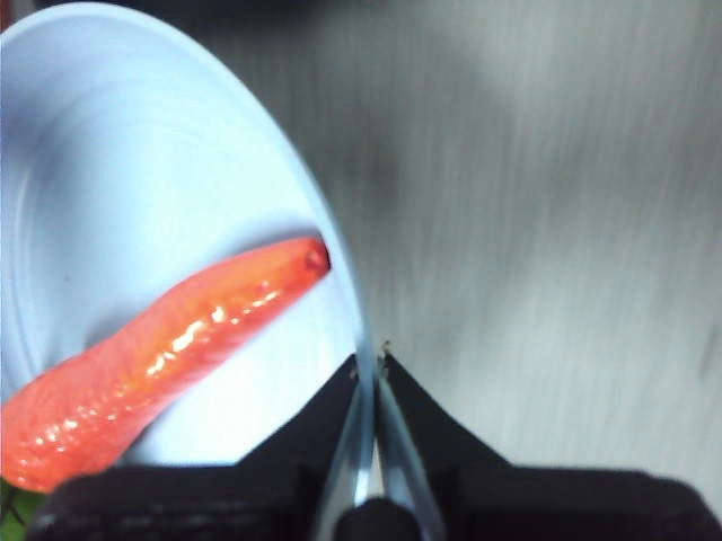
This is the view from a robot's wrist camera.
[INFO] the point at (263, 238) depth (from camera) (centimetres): 15.5
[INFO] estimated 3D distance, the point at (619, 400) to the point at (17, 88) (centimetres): 21.7
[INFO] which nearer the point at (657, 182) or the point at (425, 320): point at (657, 182)
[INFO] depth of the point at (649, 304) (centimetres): 15.8
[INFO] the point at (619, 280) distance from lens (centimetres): 16.1
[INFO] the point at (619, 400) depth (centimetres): 16.6
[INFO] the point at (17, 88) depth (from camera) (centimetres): 16.1
